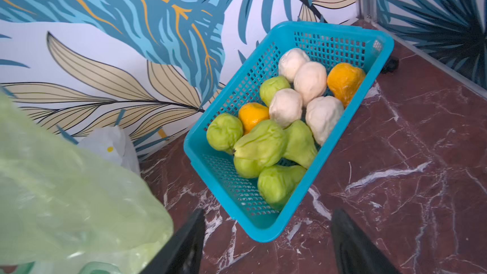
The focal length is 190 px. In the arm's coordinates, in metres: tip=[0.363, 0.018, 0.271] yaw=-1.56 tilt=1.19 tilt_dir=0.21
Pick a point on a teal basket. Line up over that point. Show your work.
Teal basket: pixel (332, 43)
Spot straight below the gripper: (345, 255)
Gap right in the picture ~ 0.067 m, ignoring height (the point only appears left of the landing spot because of the viewpoint)
Gap up in the picture ~ 0.324 m
Picture right, in the arm's axes = (cos(yaw), sin(yaw)) = (cos(-1.56), sin(-1.56)) = (0.011, -1.000)
Picture up, in the arm's axes = (-sin(yaw), cos(yaw)) = (1.000, 0.011)
Move = gap right * picture right + gap up * picture up = 0.067 * (0.011, -1.000) + 0.324 * (1.000, 0.011) = (0.325, -0.063) m
Goal = tip + move = (0.363, 0.018) + (0.325, -0.063) = (0.688, -0.045) m
Distance to move = sqrt(0.325**2 + (-0.063)**2) = 0.331 m
Already lined up (within 0.02 m)? 0.331 >= 0.02, so no
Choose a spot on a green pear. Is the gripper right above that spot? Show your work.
Green pear: pixel (300, 152)
Spot straight below the gripper: (345, 255)
Gap right in the picture ~ -0.035 m
Gap up in the picture ~ 0.136 m
Picture right, in the arm's axes = (cos(yaw), sin(yaw)) = (cos(-1.56), sin(-1.56)) = (0.011, -1.000)
Picture up, in the arm's axes = (-sin(yaw), cos(yaw)) = (1.000, 0.011)
Move = gap right * picture right + gap up * picture up = -0.035 * (0.011, -1.000) + 0.136 * (1.000, 0.011) = (0.136, 0.036) m
Goal = tip + move = (0.363, 0.018) + (0.136, 0.036) = (0.499, 0.054) m
Distance to move = sqrt(0.136**2 + 0.036**2) = 0.141 m
Lined up (within 0.02 m)? 0.141 >= 0.02, so no
